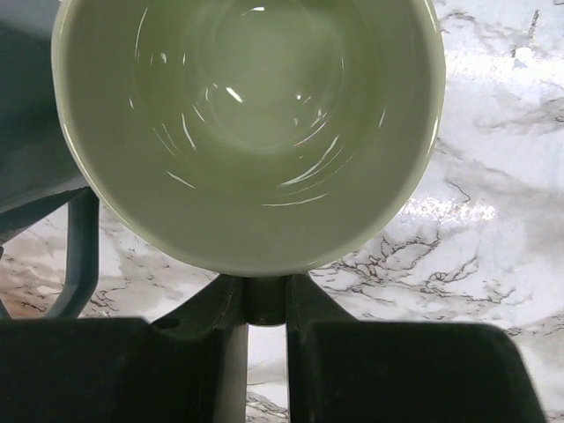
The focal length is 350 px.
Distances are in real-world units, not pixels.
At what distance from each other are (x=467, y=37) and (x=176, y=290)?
0.658ft

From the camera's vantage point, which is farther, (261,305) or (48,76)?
(261,305)

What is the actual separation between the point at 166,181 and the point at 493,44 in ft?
0.49

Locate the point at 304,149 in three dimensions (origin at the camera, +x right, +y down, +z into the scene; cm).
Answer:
(0.9, -2.9, 15.3)

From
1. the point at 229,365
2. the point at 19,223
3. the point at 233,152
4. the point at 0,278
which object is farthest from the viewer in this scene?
the point at 0,278

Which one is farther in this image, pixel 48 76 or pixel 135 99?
pixel 135 99

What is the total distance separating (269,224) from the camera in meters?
0.12

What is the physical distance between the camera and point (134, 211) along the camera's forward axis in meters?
0.09

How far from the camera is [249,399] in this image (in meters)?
0.24

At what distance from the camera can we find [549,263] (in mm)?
186

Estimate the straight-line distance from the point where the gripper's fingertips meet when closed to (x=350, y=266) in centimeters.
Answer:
6.5

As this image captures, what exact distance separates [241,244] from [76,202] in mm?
82

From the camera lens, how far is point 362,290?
0.20 metres

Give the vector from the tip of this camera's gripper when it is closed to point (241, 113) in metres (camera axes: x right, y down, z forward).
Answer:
(-0.014, -0.066, 0.010)

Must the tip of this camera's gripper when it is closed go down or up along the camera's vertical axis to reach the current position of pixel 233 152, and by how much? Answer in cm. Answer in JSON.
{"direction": "up", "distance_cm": 4.7}

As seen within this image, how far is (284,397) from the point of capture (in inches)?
9.41

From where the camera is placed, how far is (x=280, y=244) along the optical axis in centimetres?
10.8

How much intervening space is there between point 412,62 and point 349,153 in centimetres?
3.9

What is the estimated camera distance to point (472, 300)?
0.652 feet

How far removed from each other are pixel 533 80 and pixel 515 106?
0.01m

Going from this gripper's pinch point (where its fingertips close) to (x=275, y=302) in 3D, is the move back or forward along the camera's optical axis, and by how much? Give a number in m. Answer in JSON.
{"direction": "back", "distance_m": 0.034}

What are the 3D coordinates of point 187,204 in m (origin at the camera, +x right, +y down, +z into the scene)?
(-0.032, -0.004, 0.114)

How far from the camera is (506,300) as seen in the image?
0.647ft

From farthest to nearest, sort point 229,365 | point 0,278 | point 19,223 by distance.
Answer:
point 0,278
point 19,223
point 229,365

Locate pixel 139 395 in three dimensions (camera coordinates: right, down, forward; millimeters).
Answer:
(-17, 21, 40)

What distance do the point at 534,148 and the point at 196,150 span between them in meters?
0.16

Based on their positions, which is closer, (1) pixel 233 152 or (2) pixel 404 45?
(2) pixel 404 45
